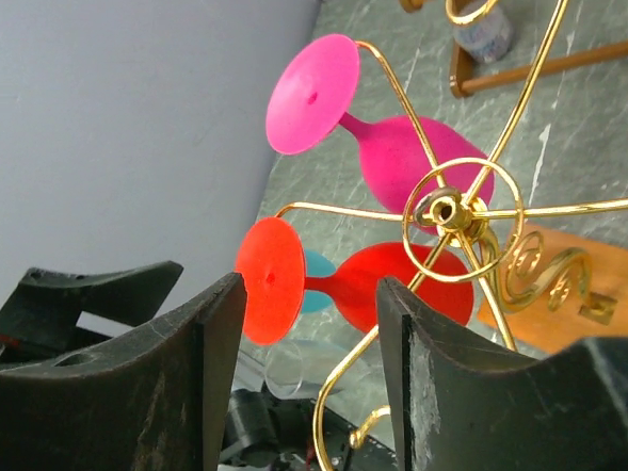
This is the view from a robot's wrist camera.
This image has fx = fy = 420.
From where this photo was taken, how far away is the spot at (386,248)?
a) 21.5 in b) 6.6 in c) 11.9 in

c)

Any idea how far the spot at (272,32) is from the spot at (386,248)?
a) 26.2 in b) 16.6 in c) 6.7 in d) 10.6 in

a)

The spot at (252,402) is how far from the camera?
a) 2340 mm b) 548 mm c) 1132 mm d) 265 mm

b)

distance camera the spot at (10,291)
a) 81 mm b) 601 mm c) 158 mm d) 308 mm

b)

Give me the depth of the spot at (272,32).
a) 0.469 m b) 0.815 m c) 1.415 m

b)

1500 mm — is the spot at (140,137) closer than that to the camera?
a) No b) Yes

b)

